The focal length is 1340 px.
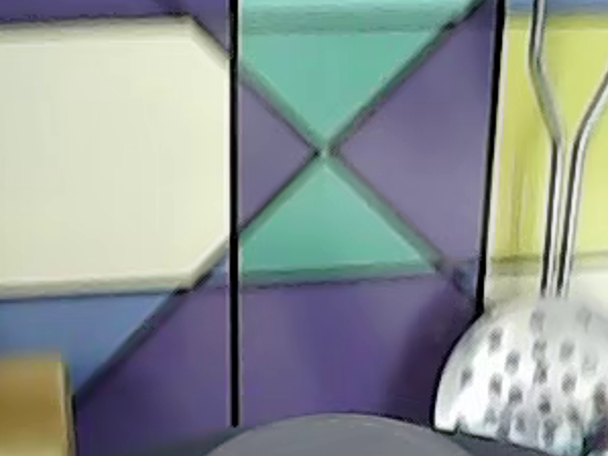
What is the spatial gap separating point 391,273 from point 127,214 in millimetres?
61

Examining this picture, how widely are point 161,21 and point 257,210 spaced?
0.154 feet

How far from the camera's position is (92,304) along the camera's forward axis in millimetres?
295

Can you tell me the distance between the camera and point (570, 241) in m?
0.305

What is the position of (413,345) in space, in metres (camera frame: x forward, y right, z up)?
(0.311, 0.026, -0.027)

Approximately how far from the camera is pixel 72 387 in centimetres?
30.2

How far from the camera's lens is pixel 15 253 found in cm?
28.8

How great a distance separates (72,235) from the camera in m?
0.289

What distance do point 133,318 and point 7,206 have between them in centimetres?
3.8

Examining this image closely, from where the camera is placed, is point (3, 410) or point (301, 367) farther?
point (301, 367)

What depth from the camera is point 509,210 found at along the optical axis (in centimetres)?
30.3

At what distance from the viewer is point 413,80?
0.289 metres

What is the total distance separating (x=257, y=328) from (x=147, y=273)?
0.093 feet

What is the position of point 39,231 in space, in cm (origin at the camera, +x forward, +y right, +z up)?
(28.7, -5.7, -0.1)

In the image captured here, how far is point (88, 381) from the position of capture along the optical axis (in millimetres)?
302

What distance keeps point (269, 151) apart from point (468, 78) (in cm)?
4.6

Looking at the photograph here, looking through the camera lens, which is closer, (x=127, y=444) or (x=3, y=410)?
(x=3, y=410)

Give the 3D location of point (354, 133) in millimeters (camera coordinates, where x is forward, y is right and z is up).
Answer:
(291, 11, 21)

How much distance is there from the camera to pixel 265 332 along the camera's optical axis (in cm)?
30.4

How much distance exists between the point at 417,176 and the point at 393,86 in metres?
0.021
